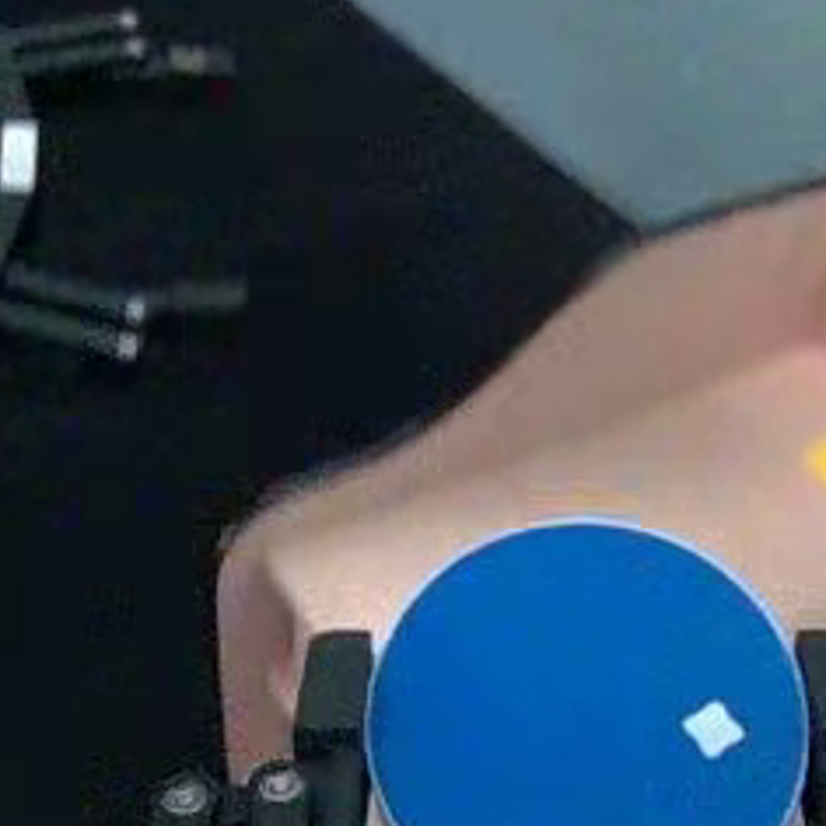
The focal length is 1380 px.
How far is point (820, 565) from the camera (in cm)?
32.4
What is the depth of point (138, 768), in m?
0.358
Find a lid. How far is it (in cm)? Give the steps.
Location: (589, 726)
Endpoints: (369, 731), (806, 731)
Size in the image = 806 − 369 = 437 px
True size ≈ 4.7 cm
Distance from the camera = focal length × true size ÷ size in the image = 1380 × 4.7 ÷ 437 = 14.8 cm
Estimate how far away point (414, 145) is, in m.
0.646
